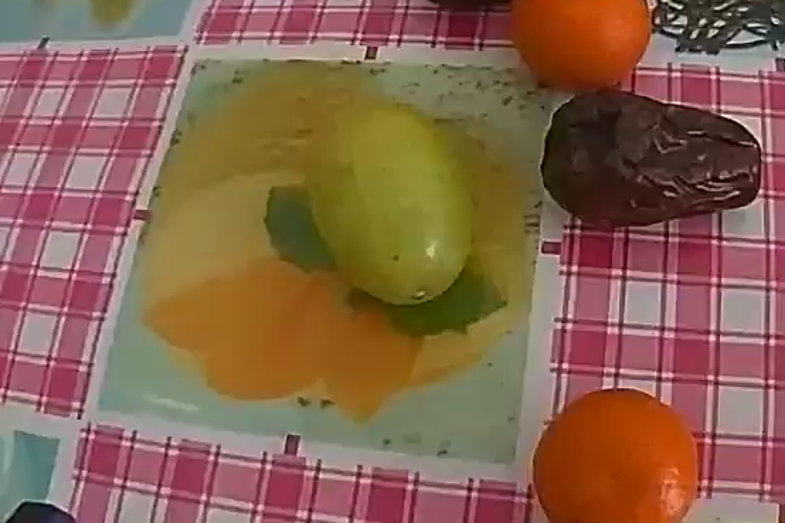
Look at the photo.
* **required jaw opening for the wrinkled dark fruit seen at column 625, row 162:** 2.8 centimetres
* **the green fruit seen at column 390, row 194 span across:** 3.5 centimetres
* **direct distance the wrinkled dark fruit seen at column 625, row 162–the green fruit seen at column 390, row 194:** 5.2 centimetres
